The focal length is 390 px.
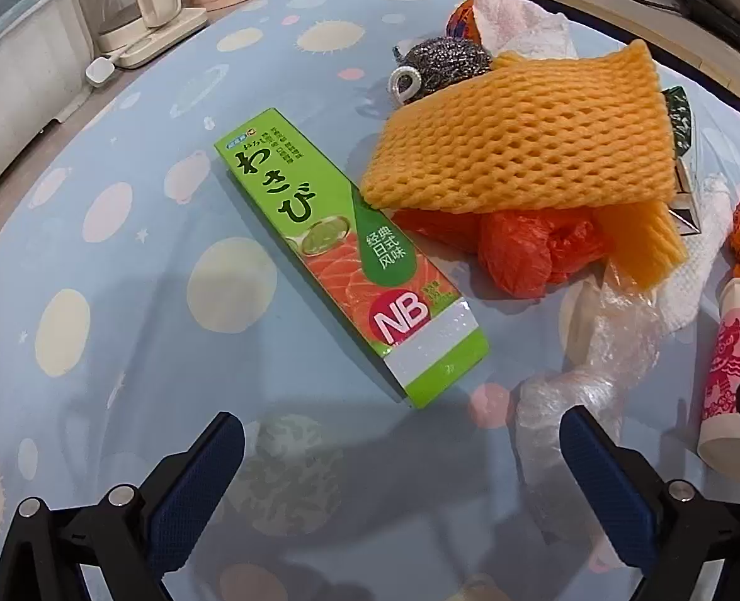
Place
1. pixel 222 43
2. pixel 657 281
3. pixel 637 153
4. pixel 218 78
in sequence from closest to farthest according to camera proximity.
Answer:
pixel 637 153 < pixel 657 281 < pixel 218 78 < pixel 222 43

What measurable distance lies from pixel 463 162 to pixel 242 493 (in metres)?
0.155

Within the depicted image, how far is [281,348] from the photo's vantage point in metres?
0.164

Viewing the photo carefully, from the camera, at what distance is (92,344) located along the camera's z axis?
0.168 meters

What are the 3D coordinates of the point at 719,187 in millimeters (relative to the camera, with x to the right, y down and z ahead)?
(231, -76, 171)

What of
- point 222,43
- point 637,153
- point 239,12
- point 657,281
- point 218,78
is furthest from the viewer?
point 239,12

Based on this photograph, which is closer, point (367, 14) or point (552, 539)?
point (552, 539)

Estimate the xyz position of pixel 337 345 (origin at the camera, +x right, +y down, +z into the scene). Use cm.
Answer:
(-1.4, 1.9, 16.3)

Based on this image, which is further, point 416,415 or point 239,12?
point 239,12

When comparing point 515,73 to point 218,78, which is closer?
point 515,73

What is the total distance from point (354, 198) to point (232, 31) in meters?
0.317

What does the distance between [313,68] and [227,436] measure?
27.1 cm

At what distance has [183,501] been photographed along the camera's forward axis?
0.242ft

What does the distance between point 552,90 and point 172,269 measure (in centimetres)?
19.3

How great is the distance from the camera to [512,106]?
121 mm

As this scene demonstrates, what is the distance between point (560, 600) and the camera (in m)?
0.108

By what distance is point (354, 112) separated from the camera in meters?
0.231

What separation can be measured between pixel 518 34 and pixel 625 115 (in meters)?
0.126

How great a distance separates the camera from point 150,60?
367mm

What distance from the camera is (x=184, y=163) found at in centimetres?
22.0

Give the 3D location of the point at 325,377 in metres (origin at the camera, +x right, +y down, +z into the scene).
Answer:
(-0.019, 0.032, 0.158)

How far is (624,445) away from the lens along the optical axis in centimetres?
13.5

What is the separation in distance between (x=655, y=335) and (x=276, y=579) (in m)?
0.188
